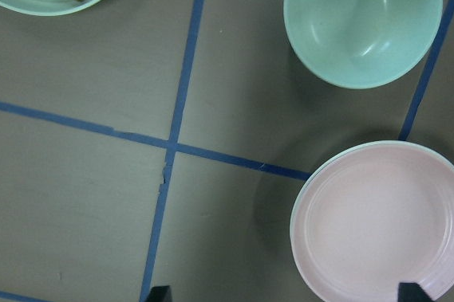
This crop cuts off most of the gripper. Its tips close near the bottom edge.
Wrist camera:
Is the target, the plate near (383, 217), left or right of where the fingers are?
Right

